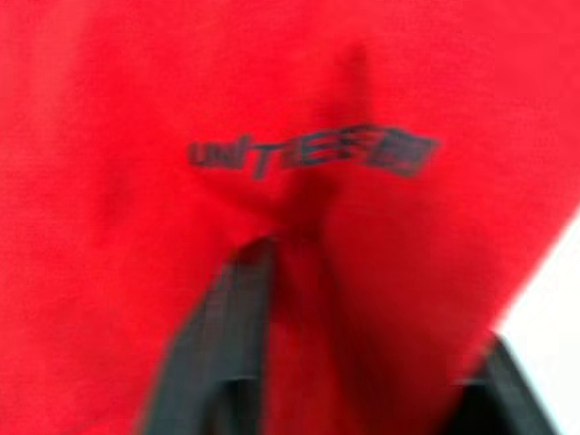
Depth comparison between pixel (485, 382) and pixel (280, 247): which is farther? Pixel (280, 247).
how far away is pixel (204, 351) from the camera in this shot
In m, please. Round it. 0.06 meters.
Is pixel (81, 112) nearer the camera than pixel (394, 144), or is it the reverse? Pixel (394, 144).
